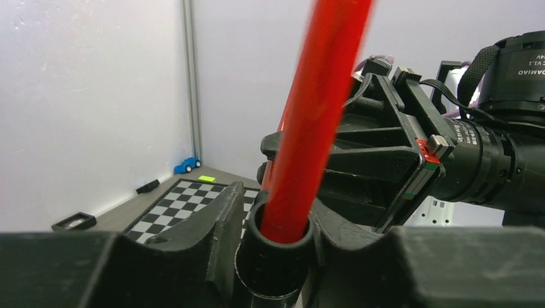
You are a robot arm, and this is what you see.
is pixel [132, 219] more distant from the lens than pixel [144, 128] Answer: no
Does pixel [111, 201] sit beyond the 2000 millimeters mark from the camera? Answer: no
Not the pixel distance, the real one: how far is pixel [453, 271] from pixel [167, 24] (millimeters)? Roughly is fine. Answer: 965
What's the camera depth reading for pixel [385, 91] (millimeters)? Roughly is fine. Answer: 187
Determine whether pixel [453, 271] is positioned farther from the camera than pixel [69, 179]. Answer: no
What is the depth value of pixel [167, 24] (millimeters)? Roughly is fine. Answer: 837
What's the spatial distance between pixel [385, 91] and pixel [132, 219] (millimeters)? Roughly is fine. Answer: 728
